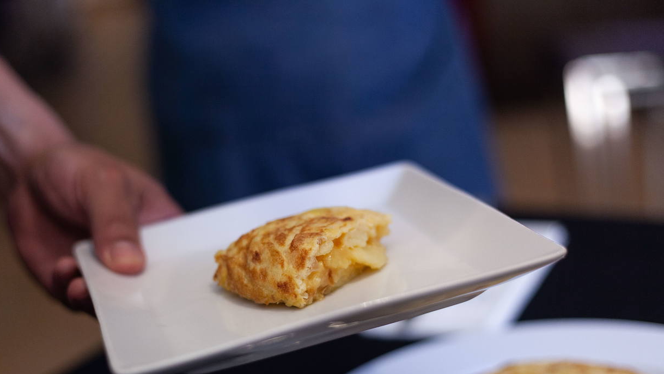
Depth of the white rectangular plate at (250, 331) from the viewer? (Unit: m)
Depth: 0.492 m.
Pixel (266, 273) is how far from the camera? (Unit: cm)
The camera is 51.3 cm from pixel (266, 273).
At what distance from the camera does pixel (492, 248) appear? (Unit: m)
Approximately 0.495 m.
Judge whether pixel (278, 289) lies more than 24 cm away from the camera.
Yes.
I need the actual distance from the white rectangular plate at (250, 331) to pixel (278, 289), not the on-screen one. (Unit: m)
About 0.028 m apart.
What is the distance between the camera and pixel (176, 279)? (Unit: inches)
Estimated at 22.1 in.
